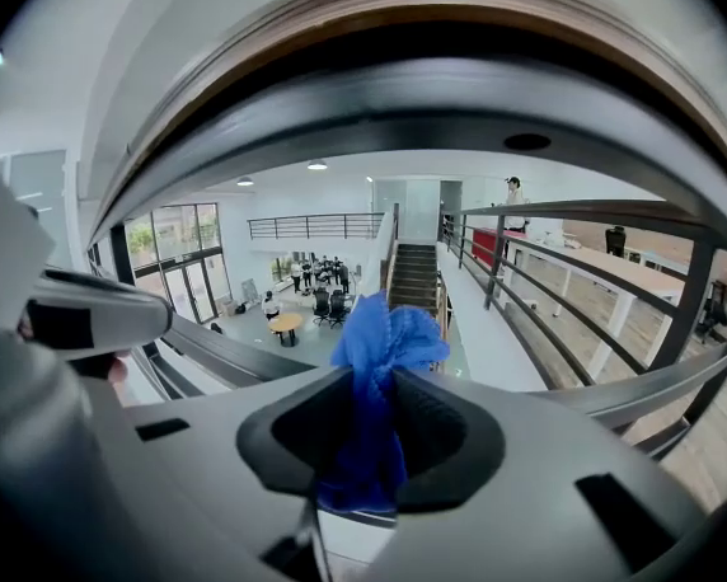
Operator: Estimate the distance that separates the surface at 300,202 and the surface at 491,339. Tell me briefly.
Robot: Best guess: 7.39 meters.
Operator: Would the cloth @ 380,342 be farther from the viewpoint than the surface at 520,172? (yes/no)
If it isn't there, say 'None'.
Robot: No.
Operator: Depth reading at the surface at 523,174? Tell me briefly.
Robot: About 3.97 meters.
